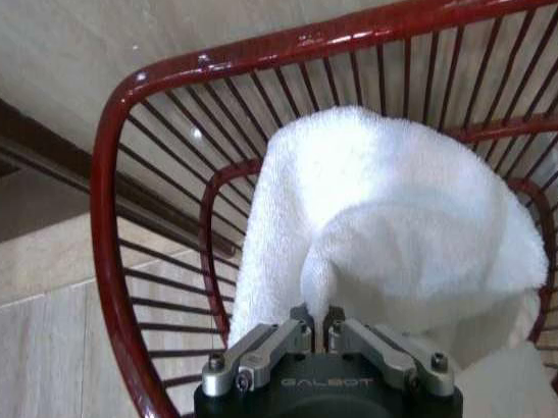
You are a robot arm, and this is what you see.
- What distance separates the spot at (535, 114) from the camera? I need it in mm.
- 287 mm
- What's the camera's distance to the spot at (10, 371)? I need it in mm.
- 859 mm
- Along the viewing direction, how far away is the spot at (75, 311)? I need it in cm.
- 83.6 cm
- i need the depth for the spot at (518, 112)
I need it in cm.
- 29.1 cm
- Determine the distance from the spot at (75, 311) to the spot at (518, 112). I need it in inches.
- 36.7 in
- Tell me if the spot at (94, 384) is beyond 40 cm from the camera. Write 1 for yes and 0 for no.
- 1
